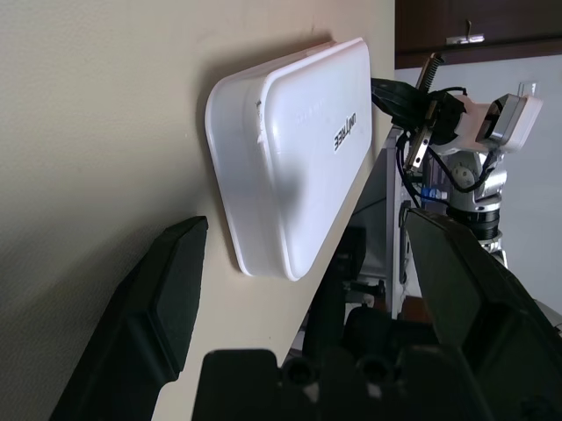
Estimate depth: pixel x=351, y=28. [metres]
0.332
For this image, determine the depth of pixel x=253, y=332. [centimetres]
18.2
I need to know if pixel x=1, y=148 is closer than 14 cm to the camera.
yes
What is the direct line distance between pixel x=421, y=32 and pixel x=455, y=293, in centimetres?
241.7
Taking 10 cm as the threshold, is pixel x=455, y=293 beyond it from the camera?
no
